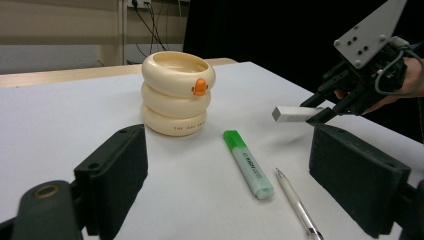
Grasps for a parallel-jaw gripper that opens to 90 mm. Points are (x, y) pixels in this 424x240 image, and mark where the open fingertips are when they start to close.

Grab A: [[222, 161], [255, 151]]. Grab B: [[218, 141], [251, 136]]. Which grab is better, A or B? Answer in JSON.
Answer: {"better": "A", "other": "off_balance"}

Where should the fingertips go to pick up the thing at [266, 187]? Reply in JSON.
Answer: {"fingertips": [[229, 163], [258, 161]]}

